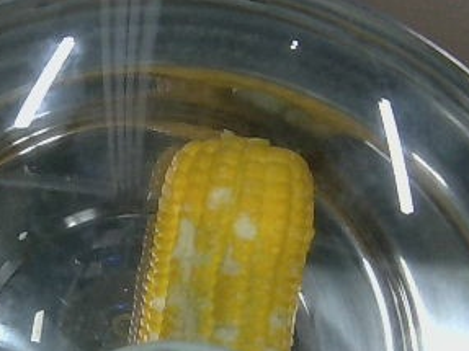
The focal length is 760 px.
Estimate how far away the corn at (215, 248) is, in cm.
24.2
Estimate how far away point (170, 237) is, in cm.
23.8
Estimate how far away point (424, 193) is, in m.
0.215
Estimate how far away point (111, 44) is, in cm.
20.2
